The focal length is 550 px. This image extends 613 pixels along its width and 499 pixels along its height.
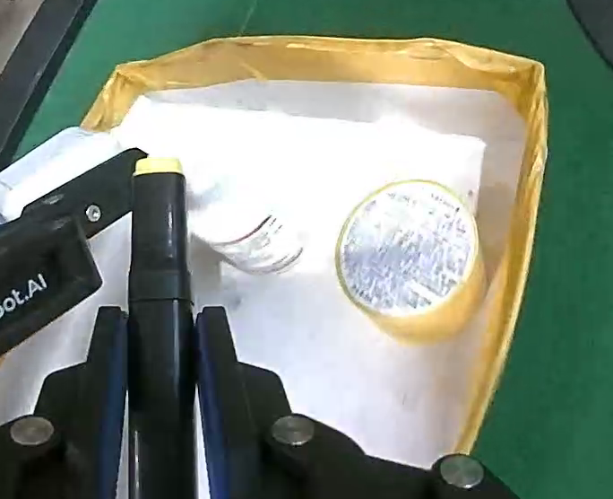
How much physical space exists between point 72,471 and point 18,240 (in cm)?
5.7

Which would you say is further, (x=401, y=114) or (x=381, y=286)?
(x=401, y=114)

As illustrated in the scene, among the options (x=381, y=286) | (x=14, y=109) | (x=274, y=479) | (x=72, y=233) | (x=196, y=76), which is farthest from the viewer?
(x=14, y=109)

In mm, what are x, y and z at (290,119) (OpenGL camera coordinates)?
(-5, 49, -207)

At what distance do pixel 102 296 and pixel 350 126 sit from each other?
0.121m

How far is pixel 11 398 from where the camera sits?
0.686 ft

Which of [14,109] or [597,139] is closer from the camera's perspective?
[597,139]

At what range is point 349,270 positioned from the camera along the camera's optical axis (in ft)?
0.495

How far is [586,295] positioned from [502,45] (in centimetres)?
9.9

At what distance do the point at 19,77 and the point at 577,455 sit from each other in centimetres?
36.6

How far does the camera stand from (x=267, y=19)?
0.247 meters

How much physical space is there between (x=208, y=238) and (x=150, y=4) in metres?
0.197

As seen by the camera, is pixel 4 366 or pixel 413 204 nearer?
pixel 413 204

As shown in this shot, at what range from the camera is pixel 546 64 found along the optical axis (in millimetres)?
184

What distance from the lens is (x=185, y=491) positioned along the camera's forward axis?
4.26 inches

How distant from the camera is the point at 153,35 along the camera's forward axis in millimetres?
277

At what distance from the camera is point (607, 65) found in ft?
0.568

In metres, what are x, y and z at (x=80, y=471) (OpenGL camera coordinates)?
(-0.032, -0.035, -0.074)

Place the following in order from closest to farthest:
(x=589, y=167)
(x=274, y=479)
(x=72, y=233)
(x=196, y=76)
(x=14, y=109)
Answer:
(x=274, y=479)
(x=72, y=233)
(x=589, y=167)
(x=196, y=76)
(x=14, y=109)

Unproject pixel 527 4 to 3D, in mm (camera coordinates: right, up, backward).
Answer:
(94, 92, -194)

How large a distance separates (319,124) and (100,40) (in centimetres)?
17.6

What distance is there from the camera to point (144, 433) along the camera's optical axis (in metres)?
0.107

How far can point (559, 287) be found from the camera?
0.159 m
